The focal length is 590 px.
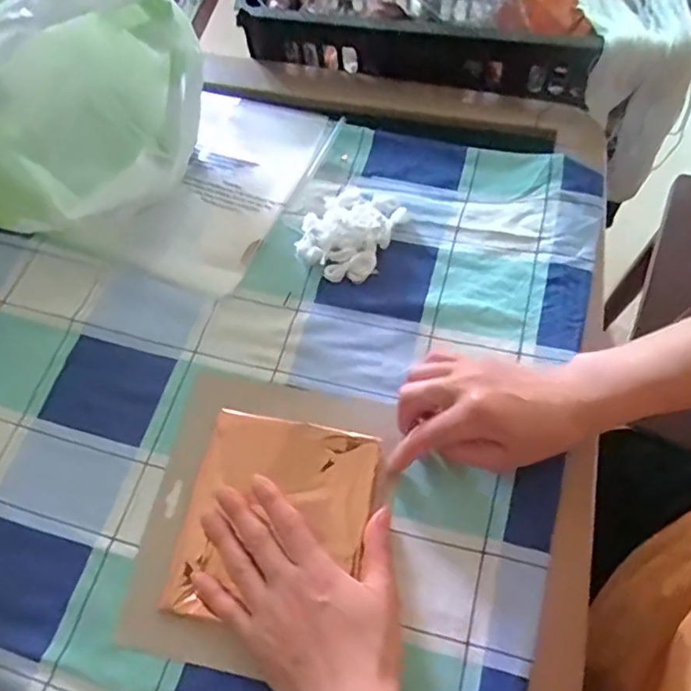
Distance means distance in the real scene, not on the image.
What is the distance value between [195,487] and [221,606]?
83mm

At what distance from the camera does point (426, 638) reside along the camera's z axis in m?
0.37

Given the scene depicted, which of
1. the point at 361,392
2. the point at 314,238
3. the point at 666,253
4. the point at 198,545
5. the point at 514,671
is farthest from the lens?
the point at 666,253

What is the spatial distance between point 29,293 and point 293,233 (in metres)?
0.23

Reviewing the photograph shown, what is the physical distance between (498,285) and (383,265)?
95mm

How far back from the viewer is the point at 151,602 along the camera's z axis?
0.38m

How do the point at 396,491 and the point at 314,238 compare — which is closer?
the point at 396,491

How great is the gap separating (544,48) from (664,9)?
0.403 feet

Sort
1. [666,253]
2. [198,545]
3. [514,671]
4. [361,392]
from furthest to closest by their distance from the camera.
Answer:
[666,253] > [361,392] > [198,545] > [514,671]

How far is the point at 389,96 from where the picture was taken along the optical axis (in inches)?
23.34

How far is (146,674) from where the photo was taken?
0.36 m

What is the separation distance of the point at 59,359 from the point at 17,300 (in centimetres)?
7.1

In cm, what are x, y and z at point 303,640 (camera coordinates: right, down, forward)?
(-2.5, 17.2, 34.4)

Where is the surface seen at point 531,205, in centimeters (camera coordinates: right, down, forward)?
(15.9, -12.0, 50.8)

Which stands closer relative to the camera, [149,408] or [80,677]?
[80,677]

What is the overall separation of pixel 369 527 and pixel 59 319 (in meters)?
0.30

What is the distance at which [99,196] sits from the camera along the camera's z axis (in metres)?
0.49

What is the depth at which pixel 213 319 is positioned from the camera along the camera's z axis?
478mm

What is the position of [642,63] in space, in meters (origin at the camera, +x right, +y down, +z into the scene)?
(0.269, -0.255, 0.539)

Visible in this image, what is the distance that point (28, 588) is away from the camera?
1.287ft

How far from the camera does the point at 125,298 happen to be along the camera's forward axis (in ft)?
1.62

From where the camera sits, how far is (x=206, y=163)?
55.1cm

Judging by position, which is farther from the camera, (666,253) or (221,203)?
(666,253)
